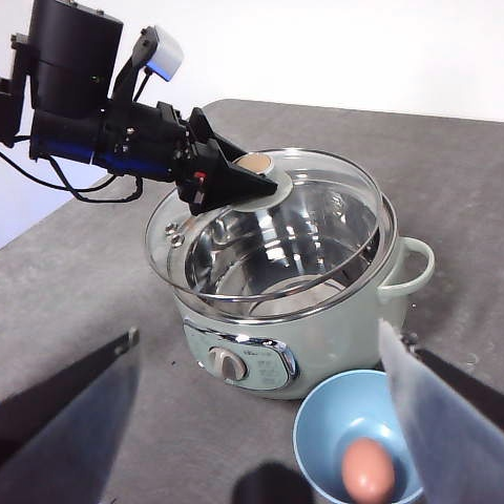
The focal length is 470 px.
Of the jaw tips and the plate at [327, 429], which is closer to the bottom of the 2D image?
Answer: the plate at [327, 429]
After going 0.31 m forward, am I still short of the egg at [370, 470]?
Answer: nope
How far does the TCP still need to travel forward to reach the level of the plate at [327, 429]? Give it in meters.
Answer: approximately 0.225 m
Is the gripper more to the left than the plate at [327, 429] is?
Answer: yep
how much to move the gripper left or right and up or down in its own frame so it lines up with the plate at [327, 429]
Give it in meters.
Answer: right by 0.056 m; down by 0.233 m
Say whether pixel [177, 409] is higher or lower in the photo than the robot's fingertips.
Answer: lower
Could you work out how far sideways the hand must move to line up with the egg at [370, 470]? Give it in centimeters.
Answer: right by 8.4 cm
